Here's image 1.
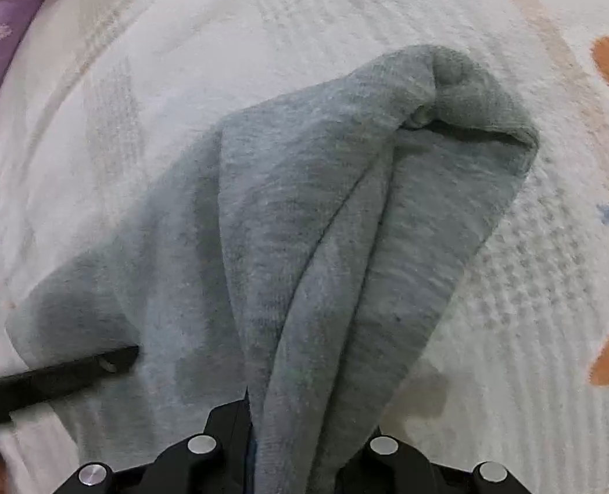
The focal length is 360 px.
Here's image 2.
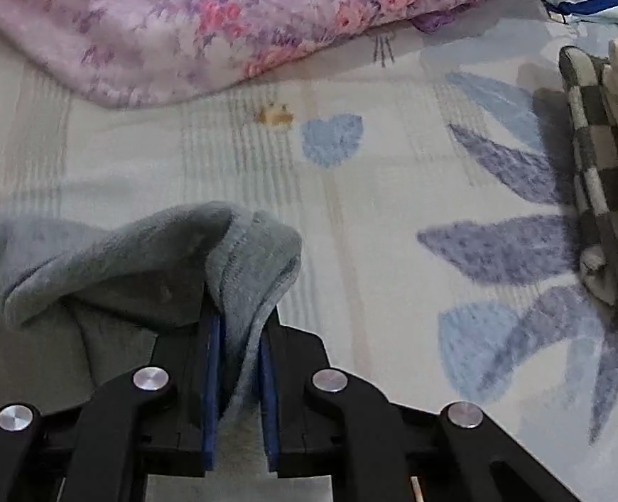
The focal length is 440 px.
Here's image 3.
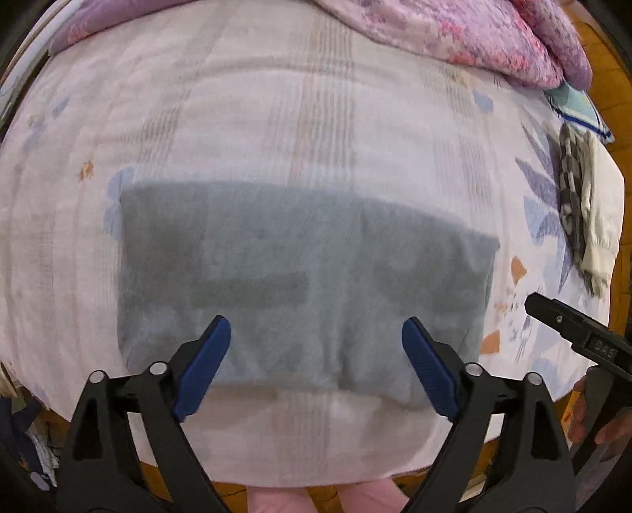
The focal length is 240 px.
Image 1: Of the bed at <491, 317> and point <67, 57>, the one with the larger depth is point <67, 57>.
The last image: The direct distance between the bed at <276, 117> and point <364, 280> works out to 20 centimeters.
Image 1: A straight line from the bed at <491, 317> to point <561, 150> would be 9 centimeters long.
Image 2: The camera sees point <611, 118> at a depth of 38 centimeters.
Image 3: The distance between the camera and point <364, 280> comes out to 24 centimeters.
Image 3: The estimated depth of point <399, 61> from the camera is 28 centimeters.
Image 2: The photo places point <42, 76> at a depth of 38 centimeters.
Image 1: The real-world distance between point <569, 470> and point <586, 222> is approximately 14 centimeters.
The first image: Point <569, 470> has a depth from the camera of 13 centimeters.
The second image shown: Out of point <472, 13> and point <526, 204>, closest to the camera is point <526, 204>.
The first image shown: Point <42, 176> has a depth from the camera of 34 centimeters.
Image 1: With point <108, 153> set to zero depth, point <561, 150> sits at -13 centimeters.
